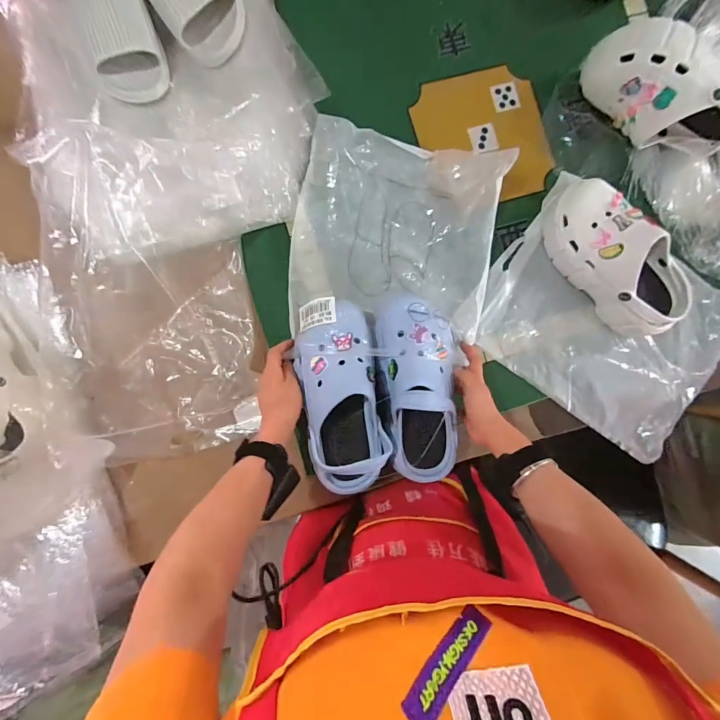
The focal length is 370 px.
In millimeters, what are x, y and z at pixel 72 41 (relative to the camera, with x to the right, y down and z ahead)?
(-397, -440, 512)

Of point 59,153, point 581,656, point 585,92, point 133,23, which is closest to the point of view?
point 581,656

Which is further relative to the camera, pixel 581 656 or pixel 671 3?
pixel 671 3

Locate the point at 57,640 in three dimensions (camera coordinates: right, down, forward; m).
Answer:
(-0.415, 0.384, 0.507)

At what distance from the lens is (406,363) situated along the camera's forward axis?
47.6 cm

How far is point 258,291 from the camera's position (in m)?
0.57

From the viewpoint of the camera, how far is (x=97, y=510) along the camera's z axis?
52.8 cm

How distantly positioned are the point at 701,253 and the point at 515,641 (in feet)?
2.51

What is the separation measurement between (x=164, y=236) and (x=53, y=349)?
220 mm

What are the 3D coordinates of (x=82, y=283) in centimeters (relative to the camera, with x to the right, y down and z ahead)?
(-36.7, -10.1, 48.7)

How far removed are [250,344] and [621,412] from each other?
619mm

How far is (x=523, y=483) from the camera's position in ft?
1.32

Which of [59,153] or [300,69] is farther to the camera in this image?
[300,69]

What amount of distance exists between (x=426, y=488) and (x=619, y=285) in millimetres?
412

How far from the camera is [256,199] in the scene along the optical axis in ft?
1.75

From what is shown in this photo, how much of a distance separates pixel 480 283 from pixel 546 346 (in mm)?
154

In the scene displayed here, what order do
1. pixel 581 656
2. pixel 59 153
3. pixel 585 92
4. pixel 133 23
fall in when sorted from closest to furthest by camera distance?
pixel 581 656 → pixel 59 153 → pixel 133 23 → pixel 585 92

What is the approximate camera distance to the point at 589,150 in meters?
0.63

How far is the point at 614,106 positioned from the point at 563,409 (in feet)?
1.64

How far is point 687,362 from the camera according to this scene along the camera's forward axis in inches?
25.00

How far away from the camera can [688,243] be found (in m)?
0.64

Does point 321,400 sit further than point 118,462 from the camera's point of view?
No

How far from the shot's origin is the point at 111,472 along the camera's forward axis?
0.54 metres
